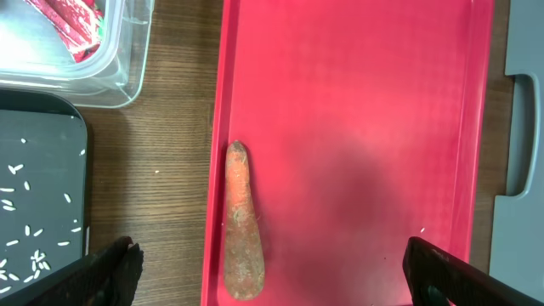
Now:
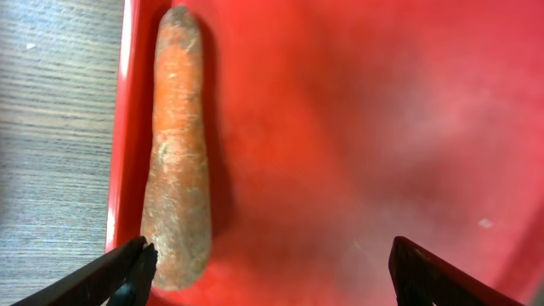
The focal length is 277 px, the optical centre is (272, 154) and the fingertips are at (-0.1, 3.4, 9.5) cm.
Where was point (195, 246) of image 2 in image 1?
[259, 267]
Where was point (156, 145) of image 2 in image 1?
[232, 213]
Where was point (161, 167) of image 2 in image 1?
[236, 224]
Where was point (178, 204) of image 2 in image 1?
[248, 243]
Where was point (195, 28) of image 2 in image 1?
[245, 150]
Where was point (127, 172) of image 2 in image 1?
[211, 232]
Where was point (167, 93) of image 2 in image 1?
[236, 185]
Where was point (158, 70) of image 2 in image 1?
[230, 173]
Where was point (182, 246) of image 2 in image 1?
[253, 267]
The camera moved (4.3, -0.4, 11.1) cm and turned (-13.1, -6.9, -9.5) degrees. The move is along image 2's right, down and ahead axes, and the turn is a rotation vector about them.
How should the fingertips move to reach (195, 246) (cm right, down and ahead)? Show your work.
Same point in image 1: (259, 267)
Lens distortion: small
Corrected for the turn = (259, 267) rotated by (13.1, 6.9, 9.5) degrees = (280, 198)
Parallax in x = 280 − 195 = 85 px
Pixels from centre = 280 − 272 = 8 px
Depth = (focal length × move right − pixels from centre × move ahead) ÷ parallax = (277 × 4.3 − 8 × 11.1) ÷ 85 = (1191.1 − 88.8) ÷ 85 = 1102.3 ÷ 85 = 13.0 cm
Right of the camera = (x − centre x) × depth ÷ focal length = (195 − 272) × 13.0 ÷ 277 = -3.6 cm
Down from the camera = (y − centre y) × depth ÷ focal length = (246 − 154) × 13.0 ÷ 277 = 4.3 cm
Offset = (right, down, depth) − fingertips = (-3.6, 4.3, 13.0) − (-0.1, 3.4, 9.5) = (-3.5, 0.9, 3.5) cm
Between the fingers? no
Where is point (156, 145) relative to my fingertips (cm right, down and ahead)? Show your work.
Same point in image 1: (232, 213)
Lens distortion: small
Corrected for the turn = (232, 213) rotated by (13.1, 6.9, 9.5) degrees = (262, 144)
Parallax in x = 262 − 156 = 106 px
Pixels from centre = 262 − 272 = -10 px
Depth = (focal length × move right − pixels from centre × move ahead) ÷ parallax = (277 × 4.3 − (-10) × 11.1) ÷ 106 = (1191.1 − (-111)) ÷ 106 = 1302.1 ÷ 106 = 12.3 cm
Right of the camera = (x − centre x) × depth ÷ focal length = (156 − 272) × 12.3 ÷ 277 = -5.2 cm
Down from the camera = (y − centre y) × depth ÷ focal length = (145 − 154) × 12.3 ÷ 277 = -0.4 cm
Offset = (right, down, depth) − fingertips = (-5.2, -0.4, 12.3) − (-0.1, 3.4, 9.5) = (-5.1, -3.8, 2.8) cm
Between the fingers? no
